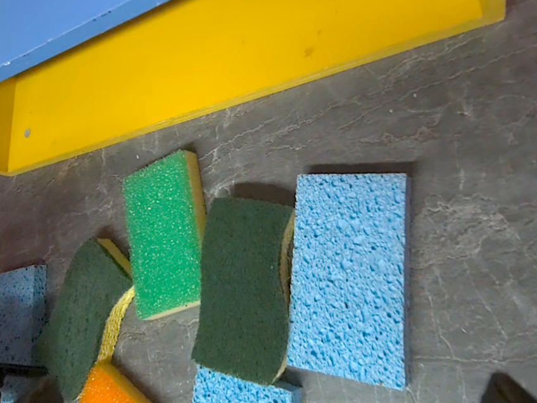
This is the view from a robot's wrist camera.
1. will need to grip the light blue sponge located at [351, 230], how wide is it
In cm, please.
7.3 centimeters.
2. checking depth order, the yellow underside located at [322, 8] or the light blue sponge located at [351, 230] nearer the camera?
The light blue sponge.
